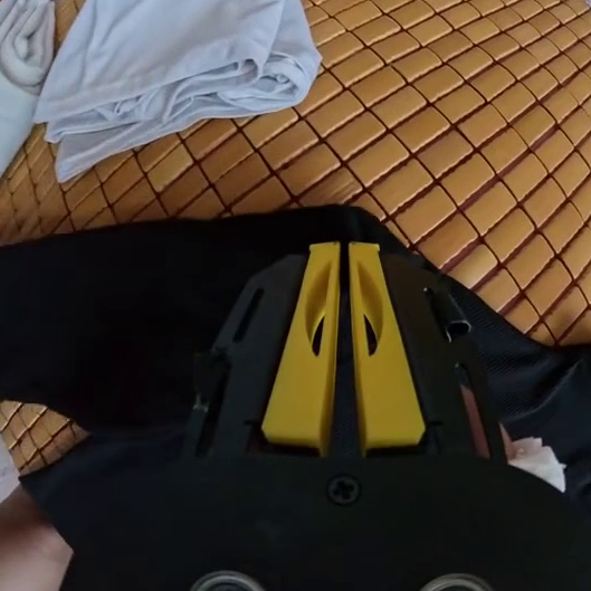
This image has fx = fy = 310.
The distance from the camera to the spot at (488, 160) is 16.9 centimeters.
The depth of the spot at (555, 217) is 16.1 centimeters.
The camera's distance to the spot at (578, 352) is greater than its distance to the spot at (431, 390) by 9.3 centimeters.
Of the spot at (67, 202) and the spot at (351, 163), the one in front from the camera's view is the spot at (351, 163).
The z-distance from the camera to the spot at (337, 131) is 18.8 centimeters.
